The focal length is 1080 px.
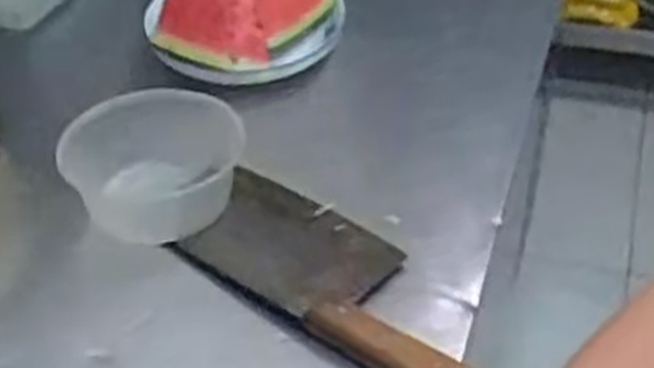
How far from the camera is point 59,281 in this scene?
0.826 metres

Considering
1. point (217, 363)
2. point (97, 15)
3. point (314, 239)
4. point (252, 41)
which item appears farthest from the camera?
point (97, 15)

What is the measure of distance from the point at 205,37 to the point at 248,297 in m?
0.295

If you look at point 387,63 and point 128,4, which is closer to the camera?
point 387,63

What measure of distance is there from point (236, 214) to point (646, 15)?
5.374 ft

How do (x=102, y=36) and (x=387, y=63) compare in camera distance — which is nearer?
(x=387, y=63)

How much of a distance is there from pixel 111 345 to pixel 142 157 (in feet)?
0.644

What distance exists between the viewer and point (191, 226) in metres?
0.841

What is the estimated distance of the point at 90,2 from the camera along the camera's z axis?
1.156 meters

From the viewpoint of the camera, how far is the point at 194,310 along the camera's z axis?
795 mm

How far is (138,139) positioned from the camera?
905mm

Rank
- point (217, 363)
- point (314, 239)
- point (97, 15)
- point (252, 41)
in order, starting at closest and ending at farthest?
1. point (217, 363)
2. point (314, 239)
3. point (252, 41)
4. point (97, 15)

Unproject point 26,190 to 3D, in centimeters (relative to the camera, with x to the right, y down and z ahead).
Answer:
(-25.5, 0.5, 90.3)

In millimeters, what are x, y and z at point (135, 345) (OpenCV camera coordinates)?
(-139, 117, 773)

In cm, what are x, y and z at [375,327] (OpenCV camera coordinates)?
(3.3, 9.9, 75.0)

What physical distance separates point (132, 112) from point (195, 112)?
56mm

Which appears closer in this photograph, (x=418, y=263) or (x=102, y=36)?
(x=418, y=263)

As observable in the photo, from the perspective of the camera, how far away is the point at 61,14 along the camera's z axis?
112.9cm

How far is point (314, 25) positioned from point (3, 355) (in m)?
0.439

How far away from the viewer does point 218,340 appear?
2.528ft

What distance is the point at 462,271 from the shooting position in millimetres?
821

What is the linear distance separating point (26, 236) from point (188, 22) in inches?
9.88

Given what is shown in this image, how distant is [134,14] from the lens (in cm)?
117.6
